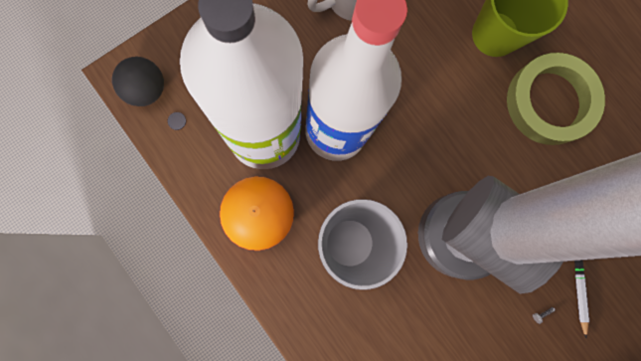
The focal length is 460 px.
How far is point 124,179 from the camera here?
131.1cm

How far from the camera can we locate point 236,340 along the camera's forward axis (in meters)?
1.27

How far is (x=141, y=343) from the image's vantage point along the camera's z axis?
1.07 meters

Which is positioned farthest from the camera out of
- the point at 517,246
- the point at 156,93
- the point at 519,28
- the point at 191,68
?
the point at 519,28

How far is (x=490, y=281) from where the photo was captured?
555 millimetres

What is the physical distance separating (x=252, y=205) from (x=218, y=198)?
0.09m

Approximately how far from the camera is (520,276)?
1.350ft

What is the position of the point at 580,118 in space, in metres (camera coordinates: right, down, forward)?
(0.317, -0.075, 0.570)

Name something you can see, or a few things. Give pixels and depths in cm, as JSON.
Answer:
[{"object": "bottle", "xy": [356, 77], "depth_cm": 33.5}, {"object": "pencil", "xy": [581, 295], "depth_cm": 54.9}, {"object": "cup", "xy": [362, 244], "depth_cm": 54.8}]

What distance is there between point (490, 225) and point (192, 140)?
350 millimetres

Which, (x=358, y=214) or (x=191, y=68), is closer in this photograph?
(x=191, y=68)

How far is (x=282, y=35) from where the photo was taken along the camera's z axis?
0.31 metres

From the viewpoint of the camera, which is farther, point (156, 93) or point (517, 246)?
point (156, 93)

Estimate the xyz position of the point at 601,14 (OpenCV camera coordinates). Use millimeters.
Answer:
(363, -215, 606)

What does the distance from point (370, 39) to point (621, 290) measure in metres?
0.49

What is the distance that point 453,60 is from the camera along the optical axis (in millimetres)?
588

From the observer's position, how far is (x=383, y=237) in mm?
505

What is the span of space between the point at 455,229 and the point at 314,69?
0.20m
